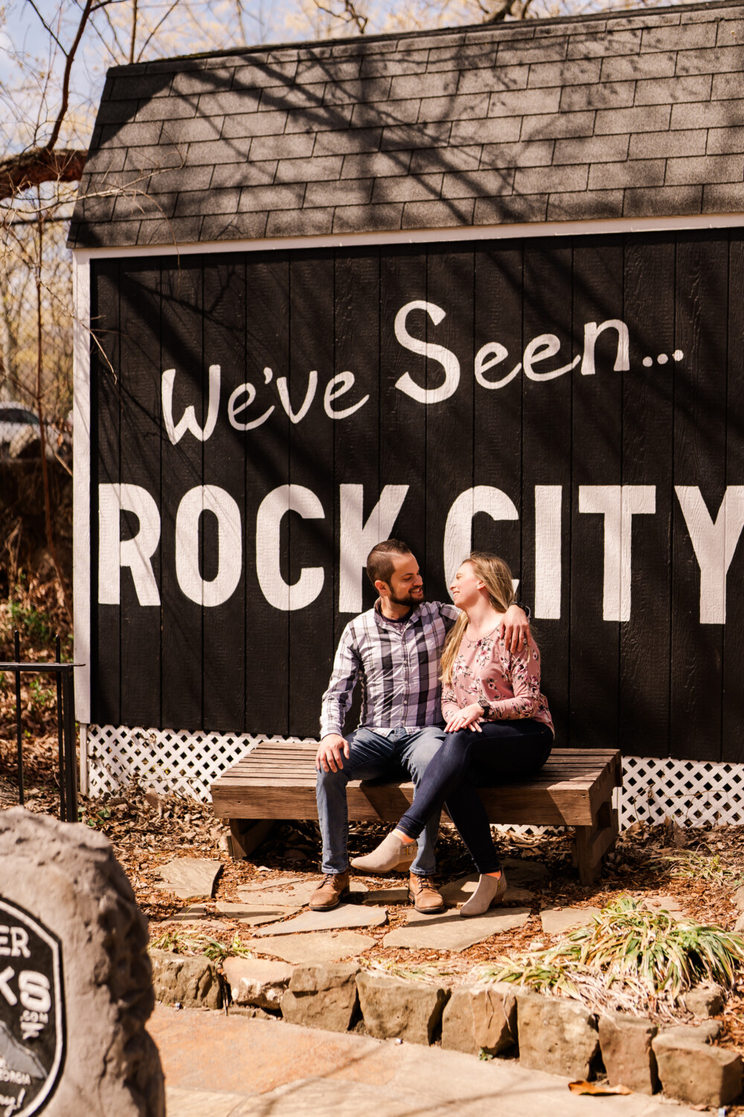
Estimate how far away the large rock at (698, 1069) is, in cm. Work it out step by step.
Edges: (657, 1066), (743, 1066)
Real size ≈ 23.1 cm
Size in pixels = 743 − 657 = 86 px
Focal length ≈ 1100 px
Depth = focal length × real size ÷ size in pixels = 1100 × 23.1 ÷ 86 = 295.5 cm
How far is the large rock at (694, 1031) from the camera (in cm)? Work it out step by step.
Edges: (662, 1027), (719, 1035)
Real size ≈ 15.9 cm
Size in pixels = √((719 − 662)² + (1035 − 1027)²) = 58 px
Depth = focal length × real size ÷ size in pixels = 1100 × 15.9 ÷ 58 = 301.6 cm
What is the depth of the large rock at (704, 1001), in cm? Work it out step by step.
Edges: (684, 1000), (724, 1000)
Real size ≈ 11.8 cm
Size in pixels = 724 − 684 = 40 px
Depth = focal length × real size ÷ size in pixels = 1100 × 11.8 ÷ 40 = 324.5 cm
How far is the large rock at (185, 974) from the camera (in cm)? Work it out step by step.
Edges: (153, 980), (220, 980)
Real size ≈ 22.5 cm
Size in pixels = 220 − 153 = 67 px
Depth = focal length × real size ÷ size in pixels = 1100 × 22.5 ÷ 67 = 369.4 cm
